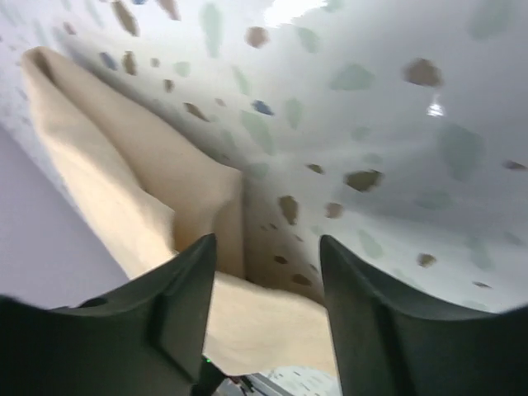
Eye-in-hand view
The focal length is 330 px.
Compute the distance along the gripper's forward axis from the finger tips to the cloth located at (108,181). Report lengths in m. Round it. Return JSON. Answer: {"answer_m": 0.04}
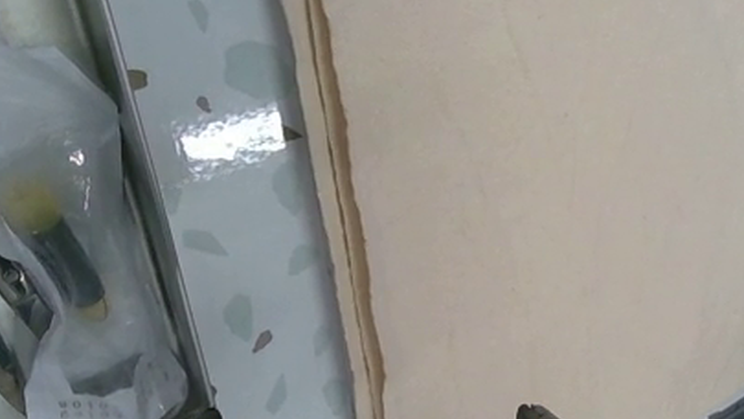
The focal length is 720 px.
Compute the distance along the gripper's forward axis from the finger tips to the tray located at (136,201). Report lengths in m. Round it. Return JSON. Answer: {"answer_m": 0.07}
